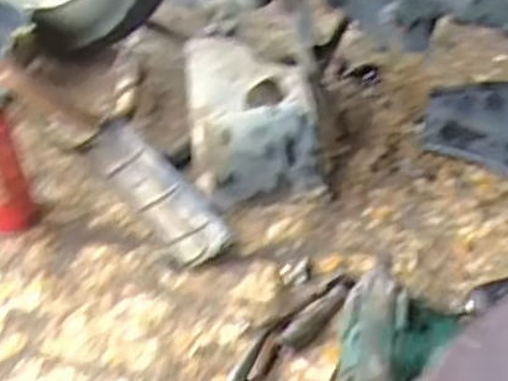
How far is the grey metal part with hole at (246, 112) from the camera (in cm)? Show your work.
Edge pixels: (227, 38), (227, 208)
Real span ≈ 18.7 cm
Apparent span = 208 - 38 = 170 px
Focal length ≈ 780 px
Distance = focal length * real span / apparent span = 780 * 18.7 / 170 = 85.8 cm
